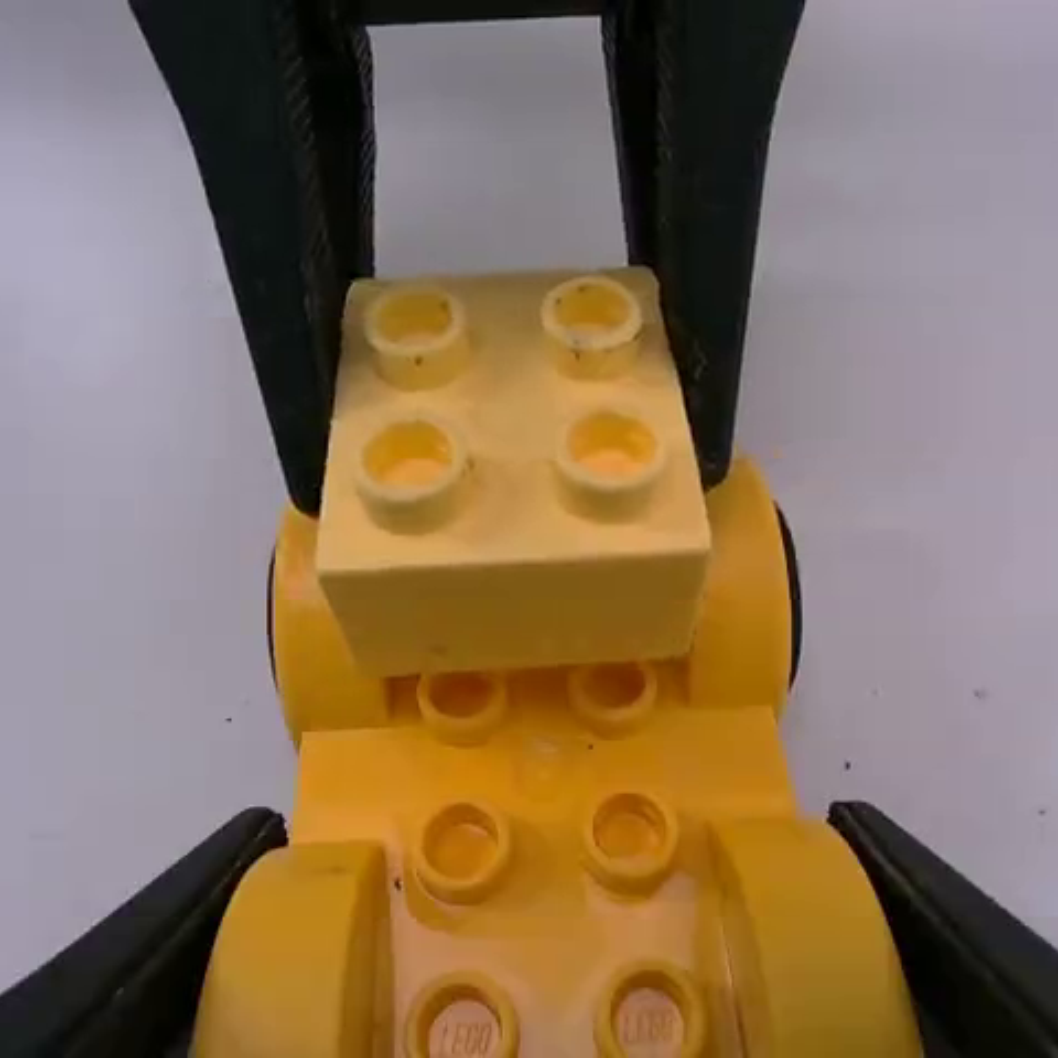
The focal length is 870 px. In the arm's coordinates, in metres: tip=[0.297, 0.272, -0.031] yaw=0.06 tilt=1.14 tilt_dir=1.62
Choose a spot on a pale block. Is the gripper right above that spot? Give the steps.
Pale block: at (514, 613)
Where the gripper would land: (566, 855)
Error right in the picture ≈ -0.005 m
Error up in the picture ≈ 0.009 m
Picture right, in the arm's axes = (cos(yaw), sin(yaw)) = (cos(0.06), sin(0.06)) = (0.998, 0.060)
Picture up, in the arm's axes = (-sin(yaw), cos(yaw)) = (-0.060, 0.998)
Move = error right × picture right + error up × picture up = -0.005 × (0.998, 0.060) + 0.009 × (-0.060, 0.998) = (-0.006, 0.009) m
Goal = tip + move = (0.297, 0.272) + (-0.006, 0.009) = (0.291, 0.281) m
Length of the move = √((-0.006)² + 0.009²) = 0.011 m
Lined up (within 0.02 m)? 0.011 < 0.02, so yes
